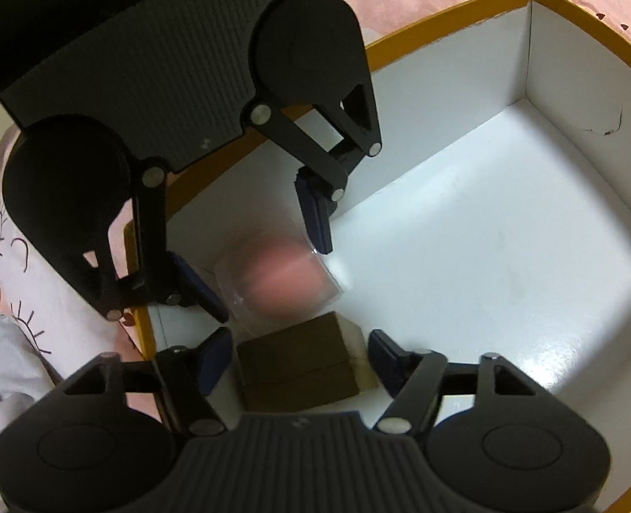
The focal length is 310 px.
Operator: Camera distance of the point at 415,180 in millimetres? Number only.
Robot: 201
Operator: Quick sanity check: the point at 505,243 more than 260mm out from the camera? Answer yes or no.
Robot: No
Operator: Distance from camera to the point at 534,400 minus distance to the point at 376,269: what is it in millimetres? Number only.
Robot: -134
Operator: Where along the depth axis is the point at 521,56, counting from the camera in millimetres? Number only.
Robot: 149
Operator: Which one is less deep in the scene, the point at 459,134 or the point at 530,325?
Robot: point at 530,325
